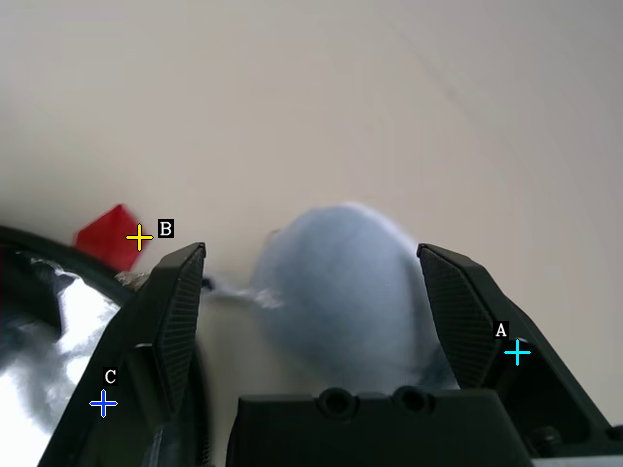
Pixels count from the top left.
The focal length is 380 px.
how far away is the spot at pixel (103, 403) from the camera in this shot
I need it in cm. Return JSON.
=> {"value_cm": 6.7}
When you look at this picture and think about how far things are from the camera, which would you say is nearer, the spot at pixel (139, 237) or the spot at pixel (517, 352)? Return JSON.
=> {"value": "spot at pixel (517, 352)"}
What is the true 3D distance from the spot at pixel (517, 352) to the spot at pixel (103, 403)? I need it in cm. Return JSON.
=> {"value_cm": 8.4}
